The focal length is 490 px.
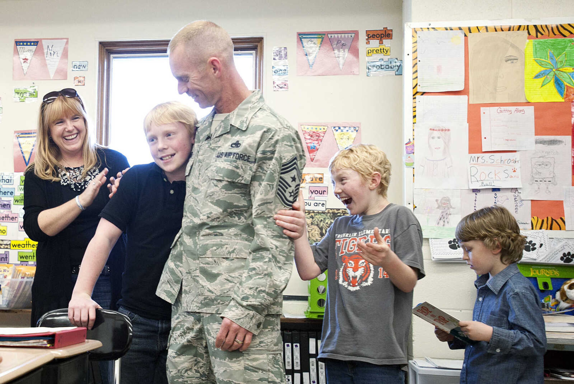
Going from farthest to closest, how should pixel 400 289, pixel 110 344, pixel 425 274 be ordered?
pixel 425 274
pixel 400 289
pixel 110 344

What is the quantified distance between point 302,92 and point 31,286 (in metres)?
2.05

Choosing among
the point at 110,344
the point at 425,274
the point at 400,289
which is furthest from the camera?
the point at 425,274

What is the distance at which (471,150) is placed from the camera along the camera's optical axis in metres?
2.67

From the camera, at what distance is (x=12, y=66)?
3.34 m

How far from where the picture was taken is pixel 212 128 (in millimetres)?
1438

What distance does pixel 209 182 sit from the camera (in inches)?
52.6

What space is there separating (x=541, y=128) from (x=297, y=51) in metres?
1.52

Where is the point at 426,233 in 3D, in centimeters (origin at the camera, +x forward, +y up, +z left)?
(265, -22, -76)

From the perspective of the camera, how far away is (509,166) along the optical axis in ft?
8.67

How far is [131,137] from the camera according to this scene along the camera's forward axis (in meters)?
3.39

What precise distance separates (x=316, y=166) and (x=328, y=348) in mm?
1608

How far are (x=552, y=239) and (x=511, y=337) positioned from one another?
1.21 meters

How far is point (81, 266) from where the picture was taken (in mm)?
1471

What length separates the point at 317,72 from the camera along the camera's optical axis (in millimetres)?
3145

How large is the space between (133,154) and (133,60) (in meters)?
0.67

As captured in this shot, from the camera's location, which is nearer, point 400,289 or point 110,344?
point 110,344

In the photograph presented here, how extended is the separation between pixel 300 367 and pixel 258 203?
1.66m

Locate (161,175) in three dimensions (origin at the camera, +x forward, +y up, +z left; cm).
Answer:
(160, 6, 41)

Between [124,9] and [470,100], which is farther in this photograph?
[124,9]

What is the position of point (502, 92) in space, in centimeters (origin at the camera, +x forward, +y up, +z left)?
(267, 55, -118)

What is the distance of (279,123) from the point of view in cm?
135

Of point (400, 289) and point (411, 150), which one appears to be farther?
point (411, 150)
